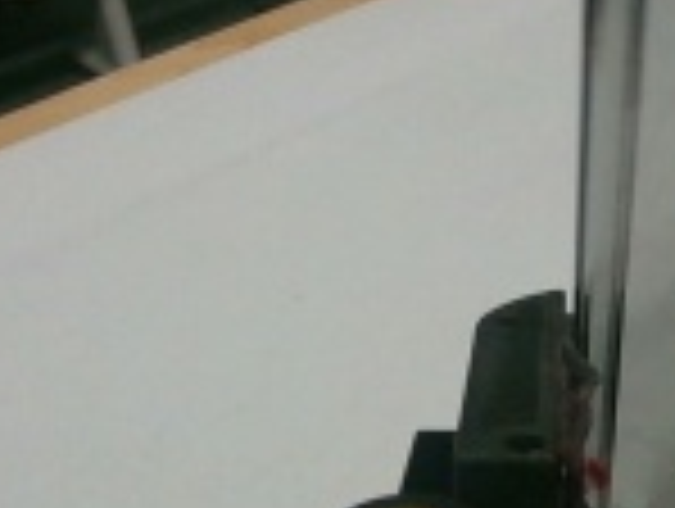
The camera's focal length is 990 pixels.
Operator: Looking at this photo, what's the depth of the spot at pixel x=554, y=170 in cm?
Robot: 32.0 cm
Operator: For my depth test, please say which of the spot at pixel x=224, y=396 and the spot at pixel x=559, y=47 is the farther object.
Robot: the spot at pixel x=559, y=47
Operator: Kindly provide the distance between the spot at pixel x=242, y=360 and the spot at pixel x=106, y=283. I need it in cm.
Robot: 5.6 cm
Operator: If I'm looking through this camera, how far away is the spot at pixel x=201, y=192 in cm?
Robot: 33.2 cm
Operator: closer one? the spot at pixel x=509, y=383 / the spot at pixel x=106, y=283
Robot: the spot at pixel x=509, y=383
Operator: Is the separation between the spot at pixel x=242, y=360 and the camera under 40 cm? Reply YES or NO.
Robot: YES
